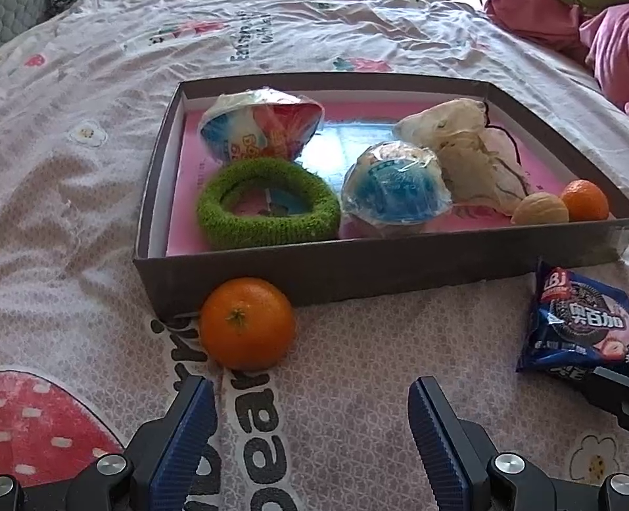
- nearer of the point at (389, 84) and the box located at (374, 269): the box located at (374, 269)
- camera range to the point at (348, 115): 332 millimetres
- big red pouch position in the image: no big red pouch in view
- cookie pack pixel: (578, 325)
